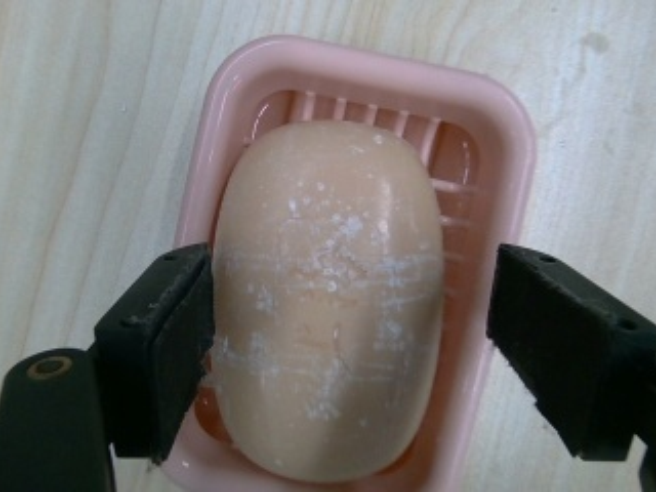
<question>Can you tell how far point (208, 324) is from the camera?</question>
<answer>8.9 centimetres</answer>
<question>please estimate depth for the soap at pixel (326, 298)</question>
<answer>10.0 centimetres</answer>
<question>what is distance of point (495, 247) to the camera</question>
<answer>11.8 centimetres</answer>
